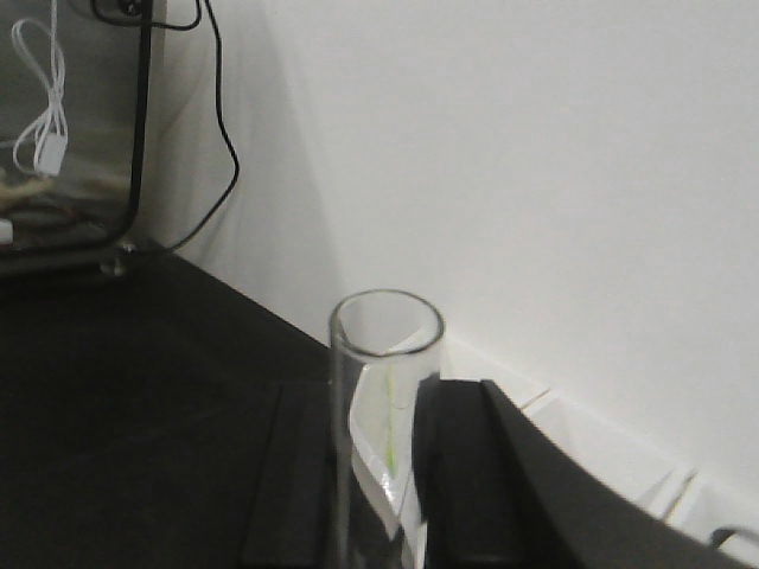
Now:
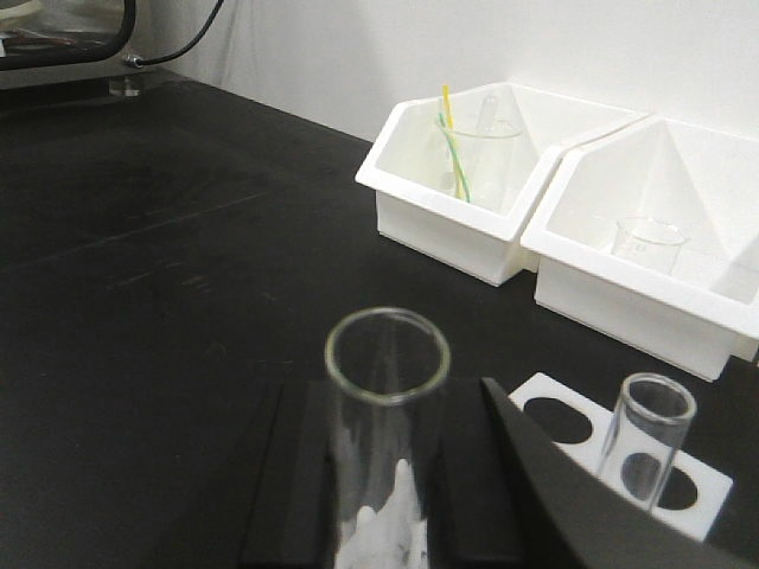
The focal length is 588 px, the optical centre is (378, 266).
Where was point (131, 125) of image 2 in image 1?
[113, 311]
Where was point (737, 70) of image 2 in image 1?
[618, 372]
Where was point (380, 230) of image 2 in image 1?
hidden
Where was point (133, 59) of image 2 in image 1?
[128, 249]
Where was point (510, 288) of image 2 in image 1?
hidden
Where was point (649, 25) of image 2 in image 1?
[554, 320]
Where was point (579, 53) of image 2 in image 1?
[501, 327]
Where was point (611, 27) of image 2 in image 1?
[525, 314]
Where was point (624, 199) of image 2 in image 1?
hidden
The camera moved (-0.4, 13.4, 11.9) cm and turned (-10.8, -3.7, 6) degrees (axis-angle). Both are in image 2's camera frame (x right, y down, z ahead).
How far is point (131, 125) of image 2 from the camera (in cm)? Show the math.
In image 1: (113, 311)
Lens distortion: small
Without the rotation = (113, 311) rotated by (10.8, 3.7, -6) degrees = (158, 225)
Parallax in y = 225 - 125 = 100 px
Pixels from centre = 225 - 266 = -41 px
Depth = (focal length × move down - pixels from centre × move ahead) / parallax = (588 × 13.4 - (-41) × 11.9) / 100 = (7879.2 - (-487.9)) / 100 = 8367.1 / 100 = 83.7 cm
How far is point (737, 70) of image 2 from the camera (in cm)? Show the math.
In image 1: (618, 372)
Lens distortion: small
Without the rotation = (618, 372) rotated by (10.8, 3.7, -6) degrees = (665, 234)
Parallax in y = 234 - 70 = 164 px
Pixels from centre = 234 - 266 = -32 px
Depth = (focal length × move down - pixels from centre × move ahead) / parallax = (588 × 13.4 - (-32) × 11.9) / 164 = (7879.2 - (-380.8)) / 164 = 8260 / 164 = 50.4 cm
